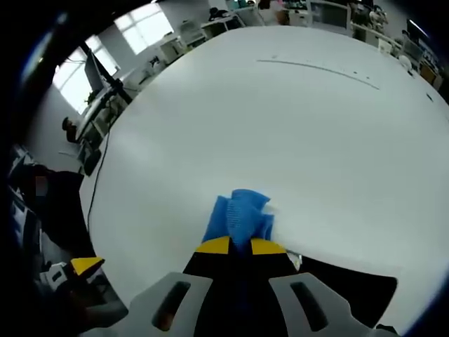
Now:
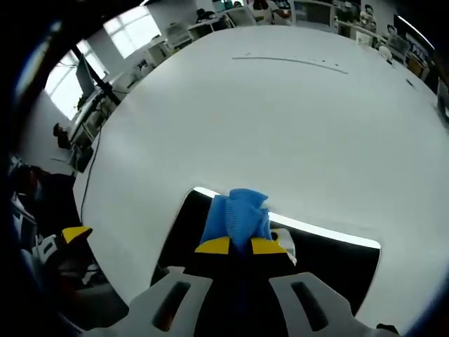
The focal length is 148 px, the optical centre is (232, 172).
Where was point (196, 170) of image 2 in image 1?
hidden
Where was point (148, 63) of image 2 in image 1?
[160, 60]
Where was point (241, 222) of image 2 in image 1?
moved
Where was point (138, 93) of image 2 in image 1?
[150, 91]
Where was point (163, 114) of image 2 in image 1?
[178, 120]
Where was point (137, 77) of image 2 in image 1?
[149, 74]
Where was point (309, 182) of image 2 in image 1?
[345, 217]
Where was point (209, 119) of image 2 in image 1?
[233, 132]
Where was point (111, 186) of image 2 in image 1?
[118, 197]
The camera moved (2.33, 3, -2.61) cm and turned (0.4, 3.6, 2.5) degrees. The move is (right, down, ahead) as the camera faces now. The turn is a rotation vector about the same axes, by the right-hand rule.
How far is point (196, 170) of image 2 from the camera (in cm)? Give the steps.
In image 1: hidden, so can't triangulate
Depth ≈ 18.4 cm
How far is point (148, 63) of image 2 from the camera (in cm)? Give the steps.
In image 1: (160, 60)
Lens distortion: too large to triangulate
Depth ≈ 296.2 cm
